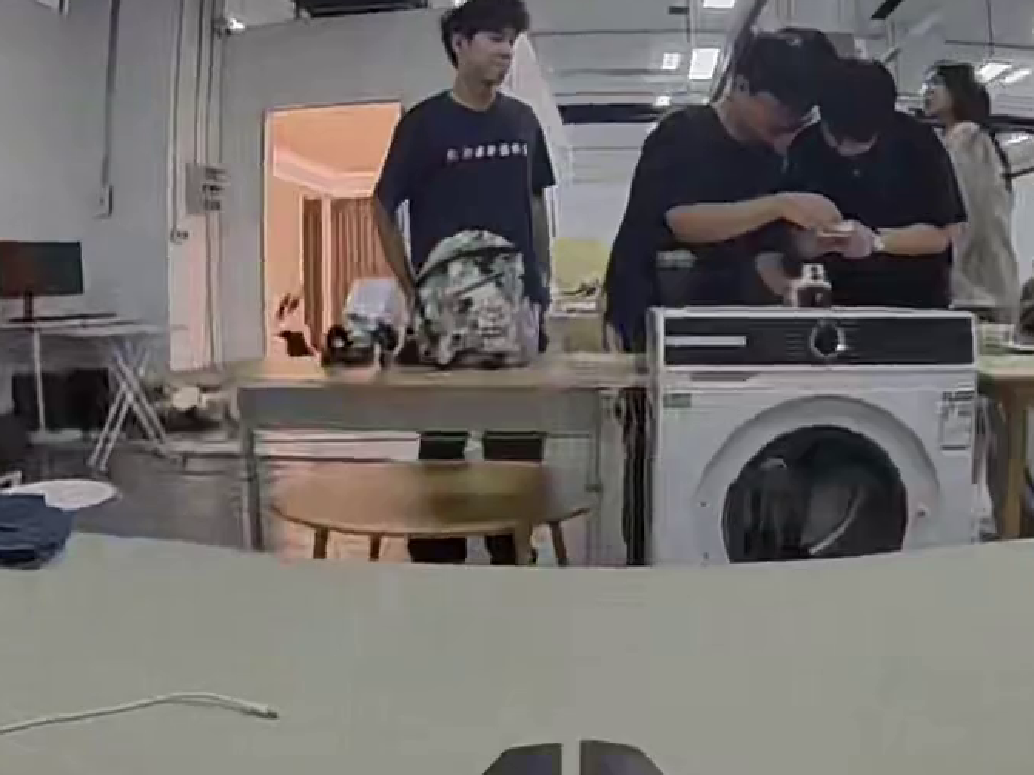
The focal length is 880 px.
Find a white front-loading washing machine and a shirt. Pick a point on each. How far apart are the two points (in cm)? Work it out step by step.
White front-loading washing machine: at (803, 430), depth ~ 149.7 cm
Shirt: at (464, 167), depth ~ 235.4 cm
Offset in the image plane ~ 94.5 cm
Depth offset = 235.4 - 149.7 = 85.7 cm
Straight-line distance = sqrt(offset in the image plane**2 + depth offset**2) = sqrt(94.5**2 + 85.7**2) = 127.6 cm
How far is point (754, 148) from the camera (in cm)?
208.7
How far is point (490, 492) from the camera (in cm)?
189.9
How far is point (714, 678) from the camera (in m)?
0.68
